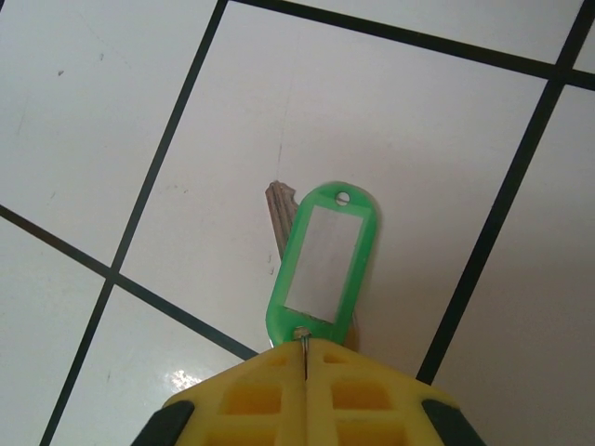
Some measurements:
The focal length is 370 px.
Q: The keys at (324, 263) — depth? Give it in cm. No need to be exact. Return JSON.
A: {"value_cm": 10}
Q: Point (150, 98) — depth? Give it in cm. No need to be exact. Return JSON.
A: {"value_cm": 12}
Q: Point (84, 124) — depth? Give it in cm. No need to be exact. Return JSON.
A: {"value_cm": 13}
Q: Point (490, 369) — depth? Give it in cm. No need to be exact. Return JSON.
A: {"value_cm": 9}
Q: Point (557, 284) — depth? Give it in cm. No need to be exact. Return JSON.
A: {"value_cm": 9}
